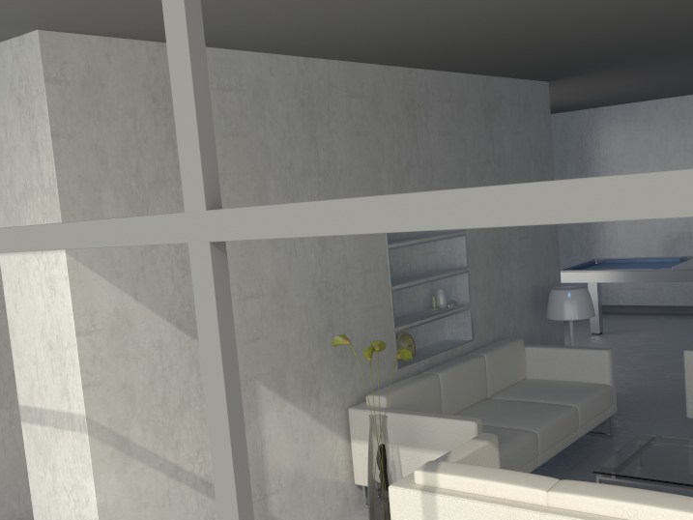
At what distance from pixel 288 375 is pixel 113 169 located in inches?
56.8

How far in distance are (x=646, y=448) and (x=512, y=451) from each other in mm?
882

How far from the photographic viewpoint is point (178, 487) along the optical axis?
12.4ft

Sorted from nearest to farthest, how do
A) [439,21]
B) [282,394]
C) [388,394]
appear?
[439,21]
[282,394]
[388,394]

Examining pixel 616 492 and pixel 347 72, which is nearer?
pixel 616 492

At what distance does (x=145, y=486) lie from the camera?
11.9 ft

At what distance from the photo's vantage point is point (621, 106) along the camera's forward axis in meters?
10.2

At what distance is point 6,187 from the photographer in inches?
140

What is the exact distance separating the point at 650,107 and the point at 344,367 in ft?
22.1

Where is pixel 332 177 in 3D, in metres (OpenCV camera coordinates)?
(-0.08, -0.45, 4.70)

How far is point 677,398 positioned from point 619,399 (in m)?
0.42

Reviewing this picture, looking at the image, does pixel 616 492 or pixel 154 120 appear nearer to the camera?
pixel 616 492

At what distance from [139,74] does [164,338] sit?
1143mm

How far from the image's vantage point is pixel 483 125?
239 inches

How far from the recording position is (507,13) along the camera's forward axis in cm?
387

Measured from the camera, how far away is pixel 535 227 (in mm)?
6711

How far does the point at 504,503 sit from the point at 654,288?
7715mm

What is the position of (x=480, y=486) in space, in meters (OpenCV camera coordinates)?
(0.51, 0.86, 3.24)

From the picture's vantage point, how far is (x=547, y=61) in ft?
18.6

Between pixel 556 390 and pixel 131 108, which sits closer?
pixel 131 108

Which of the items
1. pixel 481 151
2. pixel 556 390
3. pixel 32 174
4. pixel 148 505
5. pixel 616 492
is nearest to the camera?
pixel 616 492

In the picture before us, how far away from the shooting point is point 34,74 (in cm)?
333

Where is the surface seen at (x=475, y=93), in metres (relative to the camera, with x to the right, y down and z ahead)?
(0.89, -1.15, 5.99)
